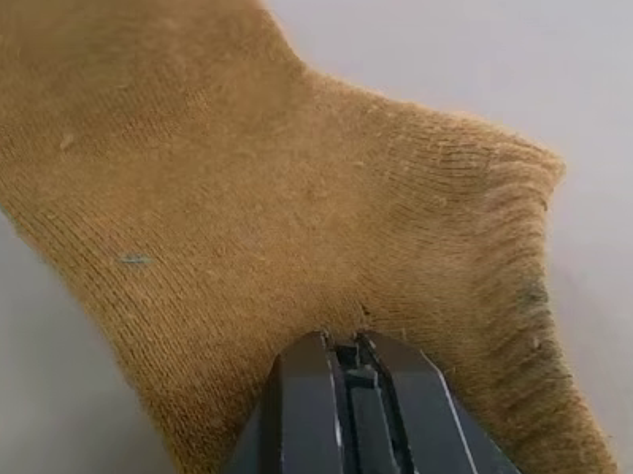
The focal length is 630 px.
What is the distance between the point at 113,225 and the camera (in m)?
0.104

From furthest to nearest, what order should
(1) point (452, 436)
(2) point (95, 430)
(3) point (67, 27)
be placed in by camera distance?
(3) point (67, 27) > (2) point (95, 430) > (1) point (452, 436)

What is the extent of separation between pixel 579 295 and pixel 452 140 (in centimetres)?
3.6

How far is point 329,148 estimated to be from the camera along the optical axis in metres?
0.122

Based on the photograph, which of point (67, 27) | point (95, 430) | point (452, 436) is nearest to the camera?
point (452, 436)

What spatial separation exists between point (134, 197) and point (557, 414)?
7.8 cm

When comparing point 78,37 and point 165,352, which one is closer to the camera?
point 165,352

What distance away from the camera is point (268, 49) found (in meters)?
0.133

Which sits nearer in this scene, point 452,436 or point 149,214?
point 452,436

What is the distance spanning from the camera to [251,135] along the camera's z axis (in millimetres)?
124

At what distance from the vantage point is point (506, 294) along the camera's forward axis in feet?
0.320

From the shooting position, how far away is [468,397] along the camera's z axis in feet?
0.306

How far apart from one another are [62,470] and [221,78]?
0.261 feet

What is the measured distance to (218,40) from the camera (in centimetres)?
12.8

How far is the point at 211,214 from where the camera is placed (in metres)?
0.113

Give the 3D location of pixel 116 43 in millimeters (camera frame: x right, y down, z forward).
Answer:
(-38, -37, 120)

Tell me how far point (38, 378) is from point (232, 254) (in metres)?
0.037

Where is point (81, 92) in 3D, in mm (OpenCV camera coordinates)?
(-45, -27, 119)

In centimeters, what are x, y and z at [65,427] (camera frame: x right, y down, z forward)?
(-3.7, 2.8, 8.8)

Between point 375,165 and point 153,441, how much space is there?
6.3 cm

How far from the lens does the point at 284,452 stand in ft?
0.206

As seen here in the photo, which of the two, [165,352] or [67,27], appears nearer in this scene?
[165,352]
